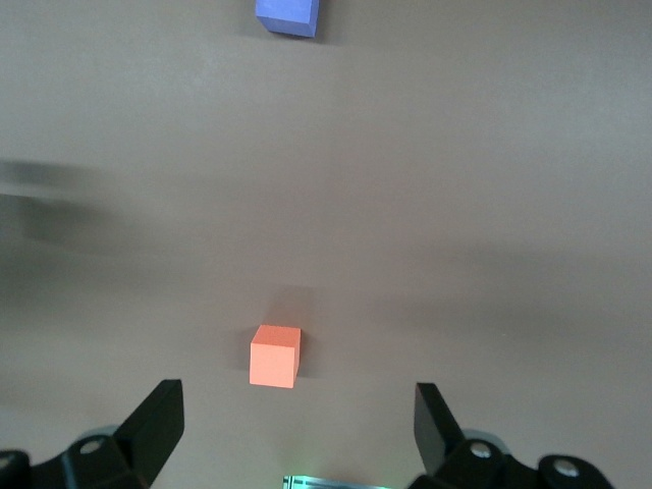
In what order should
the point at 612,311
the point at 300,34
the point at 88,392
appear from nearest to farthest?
the point at 300,34, the point at 612,311, the point at 88,392

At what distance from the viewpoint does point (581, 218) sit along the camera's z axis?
0.51 m

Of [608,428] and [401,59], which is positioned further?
[608,428]

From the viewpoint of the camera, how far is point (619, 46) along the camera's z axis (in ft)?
1.51

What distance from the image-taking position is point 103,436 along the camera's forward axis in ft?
0.36

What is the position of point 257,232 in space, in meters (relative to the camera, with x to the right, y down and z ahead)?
(-0.099, -0.018, 0.546)

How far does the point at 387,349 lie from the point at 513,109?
14.38 inches

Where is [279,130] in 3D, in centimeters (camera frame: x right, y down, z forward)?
(-6.3, -14.9, 50.9)

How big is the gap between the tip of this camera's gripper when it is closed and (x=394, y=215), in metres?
0.39

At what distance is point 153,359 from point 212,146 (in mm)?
342

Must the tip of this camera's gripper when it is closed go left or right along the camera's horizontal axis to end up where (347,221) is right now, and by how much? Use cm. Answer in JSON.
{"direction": "right", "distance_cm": 3.7}

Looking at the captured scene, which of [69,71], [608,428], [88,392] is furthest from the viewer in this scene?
[88,392]

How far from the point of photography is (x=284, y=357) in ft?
1.75

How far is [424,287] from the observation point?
552 millimetres

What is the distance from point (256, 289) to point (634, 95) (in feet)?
1.78

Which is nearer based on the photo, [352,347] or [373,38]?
[373,38]

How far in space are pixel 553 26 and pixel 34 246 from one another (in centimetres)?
74.9

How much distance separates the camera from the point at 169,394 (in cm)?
13.6

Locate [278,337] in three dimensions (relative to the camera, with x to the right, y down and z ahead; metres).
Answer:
(-0.070, 0.128, 0.553)

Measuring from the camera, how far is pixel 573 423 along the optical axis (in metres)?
0.59

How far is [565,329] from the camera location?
555 mm

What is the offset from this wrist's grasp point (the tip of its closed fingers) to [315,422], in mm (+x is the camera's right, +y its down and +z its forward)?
(-10, 219, 458)

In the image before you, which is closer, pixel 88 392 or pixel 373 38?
pixel 373 38

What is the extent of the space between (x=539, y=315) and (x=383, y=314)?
0.22 m

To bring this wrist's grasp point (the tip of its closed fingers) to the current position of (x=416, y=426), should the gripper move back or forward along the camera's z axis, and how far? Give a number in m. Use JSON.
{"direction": "back", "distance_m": 0.020}

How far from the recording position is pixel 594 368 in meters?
0.57

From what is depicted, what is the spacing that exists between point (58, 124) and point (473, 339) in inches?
25.40
